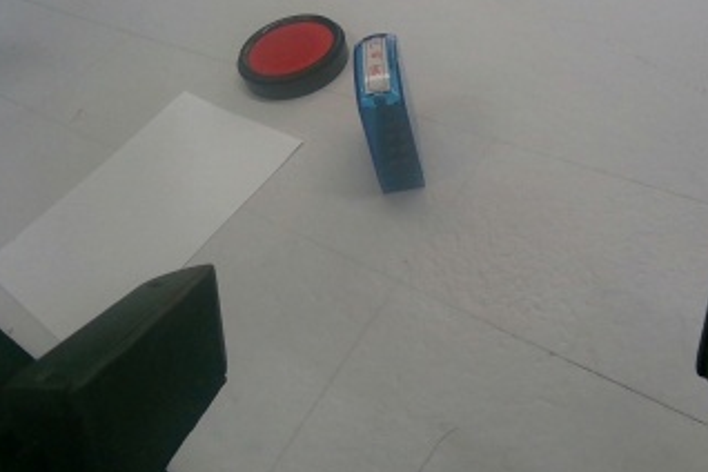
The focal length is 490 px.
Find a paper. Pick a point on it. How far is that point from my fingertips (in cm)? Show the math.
Where the fingertips would meet: pixel (453, 279), depth ≈ 11.2 cm
Paper: pixel (132, 223), depth ≈ 25.4 cm
Ahead = object depth − fingertip depth = 25.4 − 11.2 = 14.2 cm
Right of the fingertips ≈ -15.8 cm
Down from the fingertips ≈ -2.1 cm
Total distance = √(ahead² + right² + down²) = √(14.2² + (-15.8)² + (-2.1)²) = 21.3 cm
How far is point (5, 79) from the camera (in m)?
0.358
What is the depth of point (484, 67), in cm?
27.7
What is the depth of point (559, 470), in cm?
15.9
